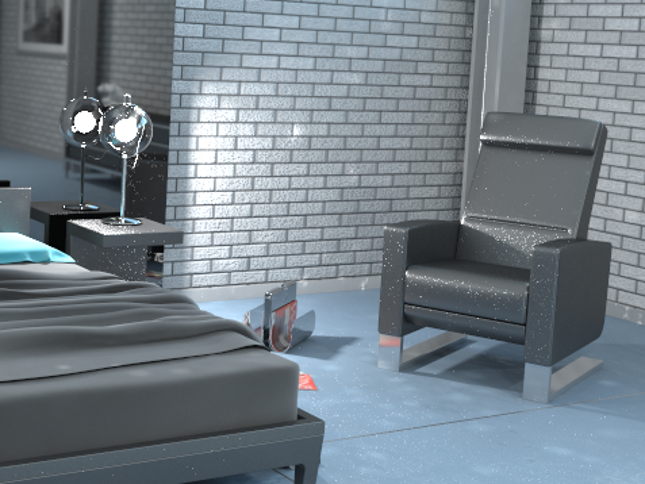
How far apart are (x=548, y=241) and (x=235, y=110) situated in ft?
6.35

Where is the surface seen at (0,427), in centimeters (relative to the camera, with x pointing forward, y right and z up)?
(306, -83, -48)

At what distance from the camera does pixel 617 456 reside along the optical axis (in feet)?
14.3

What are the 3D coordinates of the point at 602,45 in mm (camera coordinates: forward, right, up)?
(6612, 1500, 1065)

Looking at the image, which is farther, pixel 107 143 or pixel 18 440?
pixel 107 143

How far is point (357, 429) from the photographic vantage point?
441 centimetres

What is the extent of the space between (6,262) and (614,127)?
3.44 metres

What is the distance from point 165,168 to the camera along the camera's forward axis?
19.2ft

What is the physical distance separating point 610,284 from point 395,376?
1990 millimetres

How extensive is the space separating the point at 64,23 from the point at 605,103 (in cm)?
297

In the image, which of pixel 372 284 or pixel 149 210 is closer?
pixel 149 210

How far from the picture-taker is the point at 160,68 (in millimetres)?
5738

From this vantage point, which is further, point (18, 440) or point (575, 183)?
point (575, 183)

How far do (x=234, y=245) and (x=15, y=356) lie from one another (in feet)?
9.87

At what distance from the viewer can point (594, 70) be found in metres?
6.67

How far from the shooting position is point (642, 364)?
224 inches

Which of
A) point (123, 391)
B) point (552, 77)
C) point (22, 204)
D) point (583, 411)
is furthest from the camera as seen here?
point (552, 77)

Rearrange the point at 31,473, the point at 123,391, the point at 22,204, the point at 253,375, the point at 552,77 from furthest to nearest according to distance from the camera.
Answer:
the point at 552,77, the point at 22,204, the point at 253,375, the point at 123,391, the point at 31,473

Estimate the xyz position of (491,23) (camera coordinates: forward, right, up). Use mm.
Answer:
(6967, 966, 1257)

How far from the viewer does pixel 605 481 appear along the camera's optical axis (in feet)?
13.4

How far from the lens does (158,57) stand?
5.72m

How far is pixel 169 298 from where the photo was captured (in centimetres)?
408

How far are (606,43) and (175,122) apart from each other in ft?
7.81
